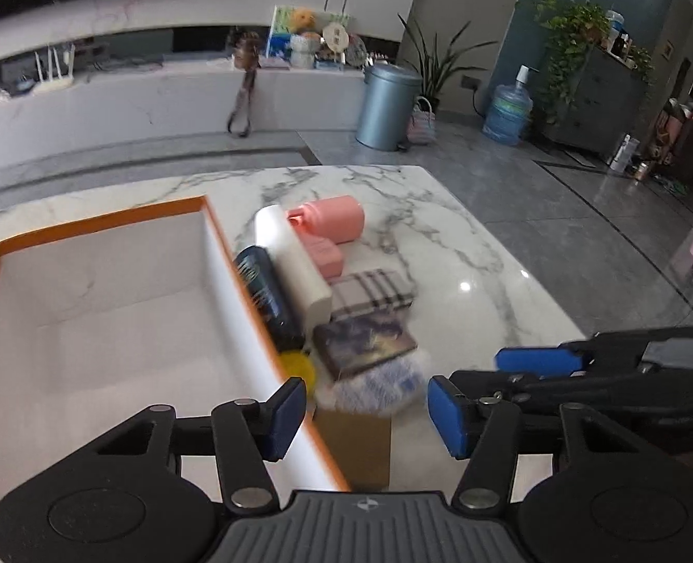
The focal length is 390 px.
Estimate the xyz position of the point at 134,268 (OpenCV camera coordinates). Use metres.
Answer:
(-0.199, -0.013, 0.324)

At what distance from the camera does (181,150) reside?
1.431 metres

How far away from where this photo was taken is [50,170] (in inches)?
47.45

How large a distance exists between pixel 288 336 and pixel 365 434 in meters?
0.108

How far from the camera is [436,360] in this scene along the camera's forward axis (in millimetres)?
384

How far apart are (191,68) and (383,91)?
33.49 inches

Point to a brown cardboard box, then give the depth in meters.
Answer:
(360, 442), 0.251 meters

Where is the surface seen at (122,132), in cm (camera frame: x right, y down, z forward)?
(-97.4, -64.5, 137.7)

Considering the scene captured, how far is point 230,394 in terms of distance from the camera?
286 mm

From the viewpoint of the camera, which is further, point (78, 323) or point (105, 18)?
point (105, 18)

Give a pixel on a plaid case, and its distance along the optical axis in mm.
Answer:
[372,292], 400 mm

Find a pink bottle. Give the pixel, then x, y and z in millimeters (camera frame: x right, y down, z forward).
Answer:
(337, 219), at (-11, -73, 448)

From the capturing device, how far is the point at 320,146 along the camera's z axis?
1649mm

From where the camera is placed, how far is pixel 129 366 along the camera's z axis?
0.950ft

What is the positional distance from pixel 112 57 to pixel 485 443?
1.996 metres

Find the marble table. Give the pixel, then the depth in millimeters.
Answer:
(469, 237), 569 millimeters

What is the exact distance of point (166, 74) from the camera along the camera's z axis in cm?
130.2

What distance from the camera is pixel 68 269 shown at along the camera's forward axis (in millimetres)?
282

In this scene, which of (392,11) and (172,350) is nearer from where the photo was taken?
(172,350)

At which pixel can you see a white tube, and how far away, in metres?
[293,263], 0.357 metres

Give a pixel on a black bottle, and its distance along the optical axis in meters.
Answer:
[264,294], 0.345 meters

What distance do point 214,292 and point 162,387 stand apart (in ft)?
0.334

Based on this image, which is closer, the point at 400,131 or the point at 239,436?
the point at 239,436
